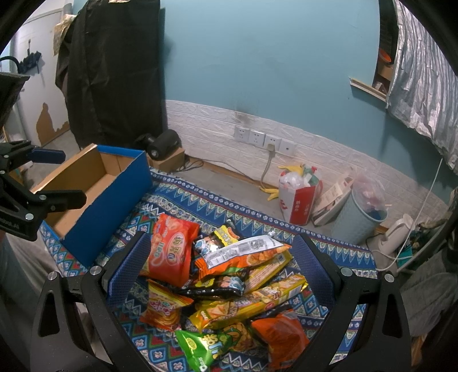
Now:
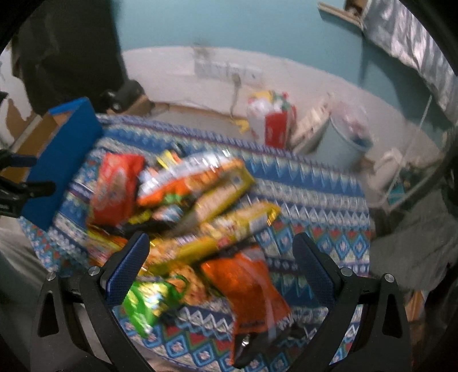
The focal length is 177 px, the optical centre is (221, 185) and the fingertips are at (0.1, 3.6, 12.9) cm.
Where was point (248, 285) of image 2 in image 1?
[289, 335]
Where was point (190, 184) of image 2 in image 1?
[249, 261]
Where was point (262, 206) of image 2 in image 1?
[296, 278]
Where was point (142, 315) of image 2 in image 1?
[201, 358]
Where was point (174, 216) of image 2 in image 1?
[237, 286]
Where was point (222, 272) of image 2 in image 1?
[269, 326]
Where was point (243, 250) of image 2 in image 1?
[282, 312]
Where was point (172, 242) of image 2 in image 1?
[231, 304]
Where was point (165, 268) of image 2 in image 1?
[225, 323]
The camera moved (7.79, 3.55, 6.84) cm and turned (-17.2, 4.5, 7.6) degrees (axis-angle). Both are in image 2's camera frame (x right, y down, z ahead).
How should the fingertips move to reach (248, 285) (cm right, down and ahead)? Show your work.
In image 1: (289, 335)
Lens distortion: too large to triangulate
Depth by eye ~ 16.7 cm
Right of the camera ~ 2.9 cm
Down from the camera ~ 10.8 cm
From the fingertips = (right, down, depth) - fingertips = (2.9, 10.8, 16.7) - (0.1, 3.6, 12.9) = (2.8, 7.2, 3.8) cm
Would closing now pinch that exact spot? no
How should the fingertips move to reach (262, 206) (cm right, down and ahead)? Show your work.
In image 1: (296, 278)
Lens distortion: too large to triangulate
Depth by eye ~ 26.8 cm
Right of the camera = (x - centre x) * depth / focal length = (262 - 221) * 26.8 / 177 = 6.2 cm
Down from the camera = (y - centre y) * depth / focal length = (206 - 185) * 26.8 / 177 = 3.2 cm
From the fingertips = (right, down, depth) - fingertips = (6.2, 3.2, 26.8) - (0.1, 3.6, 12.9) = (6.1, -0.4, 13.9) cm
Would closing now pinch that exact spot? no
